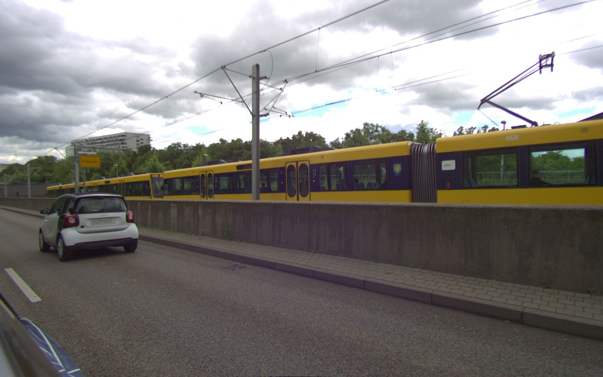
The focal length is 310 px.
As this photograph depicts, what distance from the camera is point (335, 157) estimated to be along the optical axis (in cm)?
1299

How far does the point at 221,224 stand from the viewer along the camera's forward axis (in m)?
8.77

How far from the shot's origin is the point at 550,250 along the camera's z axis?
13.5 feet

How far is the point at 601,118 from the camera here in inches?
315

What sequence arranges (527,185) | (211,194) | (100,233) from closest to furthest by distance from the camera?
(100,233) → (527,185) → (211,194)

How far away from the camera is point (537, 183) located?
1076 centimetres

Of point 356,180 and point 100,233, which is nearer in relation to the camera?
point 100,233

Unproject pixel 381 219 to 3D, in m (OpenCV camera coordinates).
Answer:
(1.52, 0.56, 5.63)

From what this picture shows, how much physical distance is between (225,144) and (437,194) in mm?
69124

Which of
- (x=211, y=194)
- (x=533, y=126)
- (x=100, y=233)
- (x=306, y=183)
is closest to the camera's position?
(x=100, y=233)

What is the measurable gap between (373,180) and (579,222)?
26.4 feet

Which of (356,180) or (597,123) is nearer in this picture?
(597,123)

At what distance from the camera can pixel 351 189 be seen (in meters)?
12.5

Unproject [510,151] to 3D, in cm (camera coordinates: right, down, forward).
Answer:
(765, -126, 1121)

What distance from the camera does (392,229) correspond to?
5476mm

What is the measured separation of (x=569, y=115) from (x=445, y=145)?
11.0 ft

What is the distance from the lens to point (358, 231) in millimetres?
5937

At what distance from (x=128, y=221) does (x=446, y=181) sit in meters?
9.40

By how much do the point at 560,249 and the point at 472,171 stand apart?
6.20m

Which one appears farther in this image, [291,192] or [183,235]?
[291,192]

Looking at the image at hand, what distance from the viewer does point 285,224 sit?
7.24m

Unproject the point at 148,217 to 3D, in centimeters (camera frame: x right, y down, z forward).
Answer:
(-345, 68, 728)

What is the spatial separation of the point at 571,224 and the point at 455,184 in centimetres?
657
